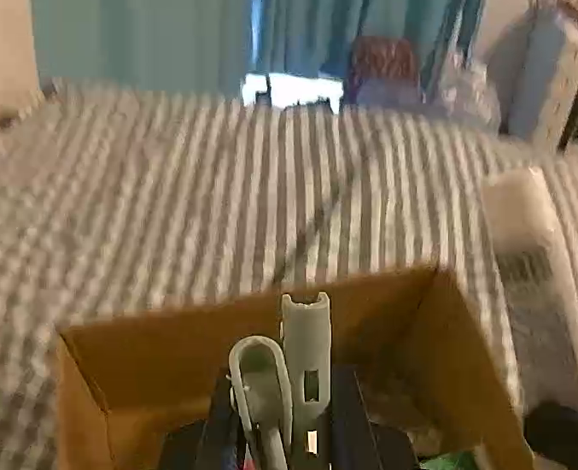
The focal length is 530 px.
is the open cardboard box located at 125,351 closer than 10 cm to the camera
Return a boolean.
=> False
